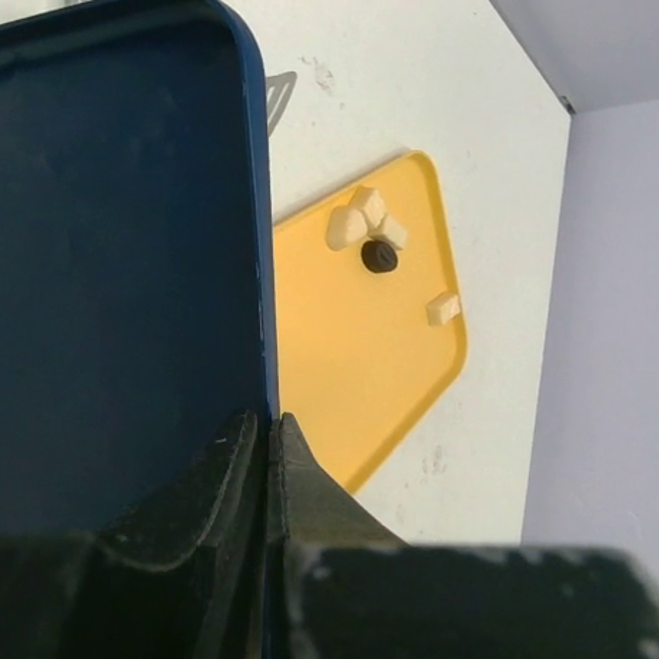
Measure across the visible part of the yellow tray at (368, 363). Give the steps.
Physical size ~ 22.5 cm
Edges: (344, 189), (388, 455)
Size in the image = sqrt((388 - 344)**2 + (455 - 189)**2) = 270 px
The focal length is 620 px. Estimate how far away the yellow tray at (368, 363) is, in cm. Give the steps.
Distance = focal length * physical size / size in the image = 620 * 22.5 / 270 = 51.7 cm
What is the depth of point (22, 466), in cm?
18.7
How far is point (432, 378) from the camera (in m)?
0.590
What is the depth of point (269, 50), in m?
0.408
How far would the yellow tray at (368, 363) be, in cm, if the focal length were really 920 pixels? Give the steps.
Distance = focal length * physical size / size in the image = 920 * 22.5 / 270 = 76.7 cm
